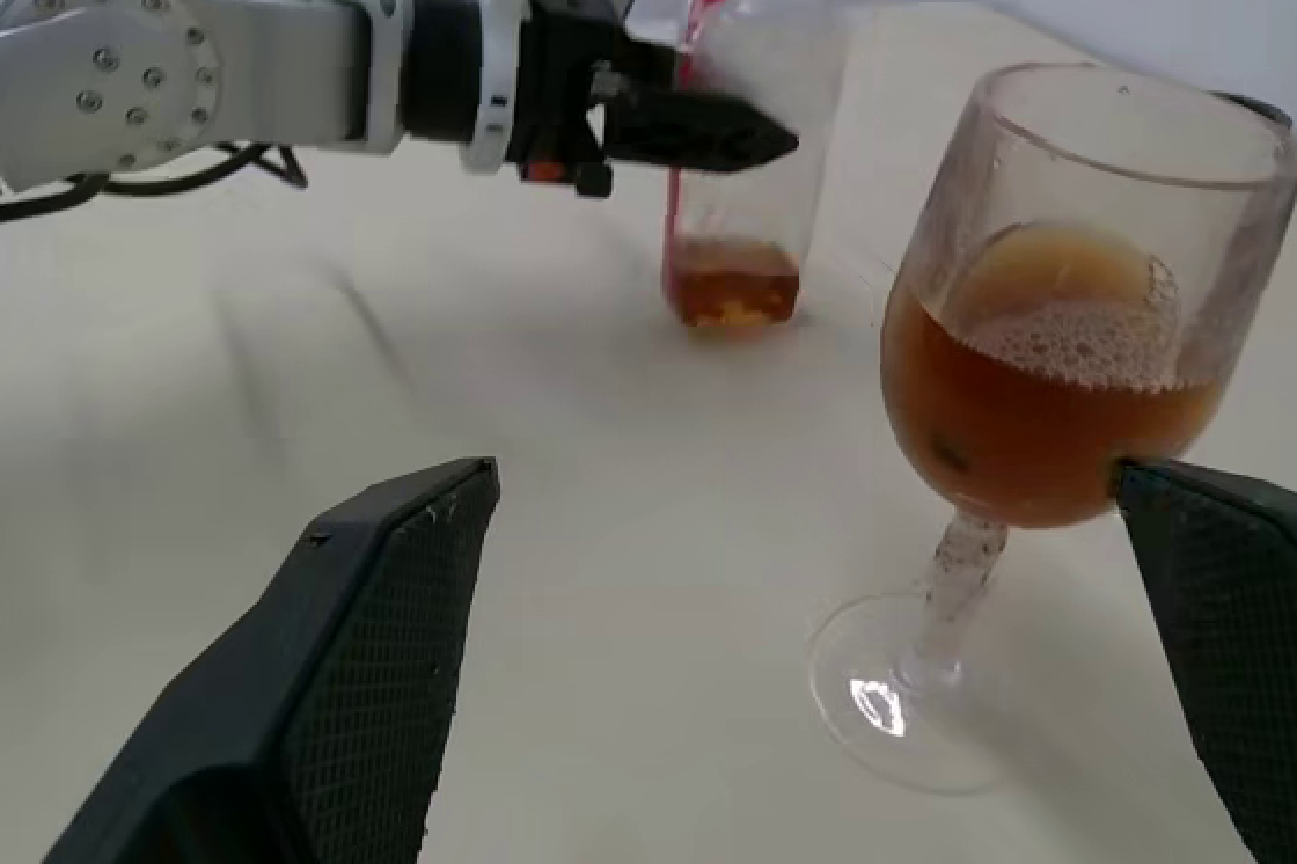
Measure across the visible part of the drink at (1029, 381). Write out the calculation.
True size ≈ 6.1 cm
Endpoints: (897, 435), (1178, 321)
Size in pixels = √((1178 - 897)² + (435 - 321)²) = 303 px
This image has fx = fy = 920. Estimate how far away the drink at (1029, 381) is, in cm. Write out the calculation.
Distance from the camera = focal length · true size / size in pixels = 920 · 6.1 / 303 = 18.5 cm
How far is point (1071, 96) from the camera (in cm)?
18.3
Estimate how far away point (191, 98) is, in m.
0.266
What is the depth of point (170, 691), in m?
0.060
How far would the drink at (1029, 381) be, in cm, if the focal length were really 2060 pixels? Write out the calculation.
Distance from the camera = focal length · true size / size in pixels = 2060 · 6.1 / 303 = 41.5 cm
